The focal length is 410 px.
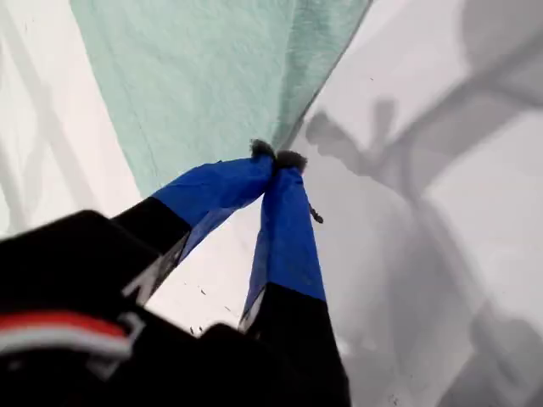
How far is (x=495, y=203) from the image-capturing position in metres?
0.149

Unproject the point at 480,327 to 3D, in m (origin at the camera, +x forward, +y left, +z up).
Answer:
(0.157, -0.079, -0.047)

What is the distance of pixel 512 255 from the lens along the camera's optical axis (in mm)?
148

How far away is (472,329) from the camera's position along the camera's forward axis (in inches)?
6.26

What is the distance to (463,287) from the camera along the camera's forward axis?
0.160 metres

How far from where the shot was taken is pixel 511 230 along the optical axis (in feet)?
0.482

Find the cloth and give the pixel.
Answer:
[213, 68]

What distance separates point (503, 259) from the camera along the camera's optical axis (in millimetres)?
150

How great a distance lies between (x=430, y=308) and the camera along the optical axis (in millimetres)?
169

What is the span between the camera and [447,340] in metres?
0.166
